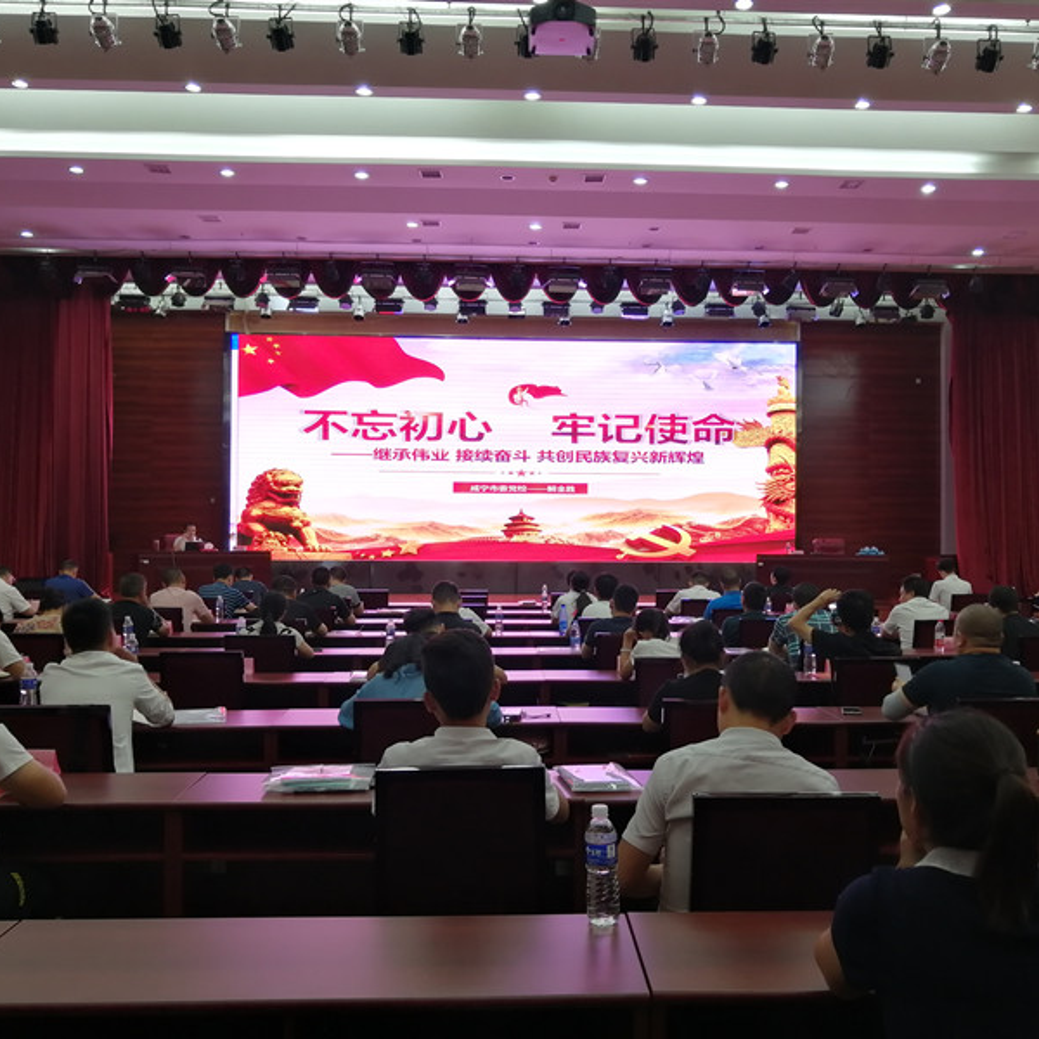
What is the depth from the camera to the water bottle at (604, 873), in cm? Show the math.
Edges: (600, 803), (603, 929)
True size across the view ≈ 25.0 cm
Size in pixels = √((603 − 600)² + (929 − 803)²) = 126 px
Focal length ≈ 1080 px
Distance from the camera = focal length × true size / size in pixels = 1080 × 25.0 / 126 = 214.3 cm
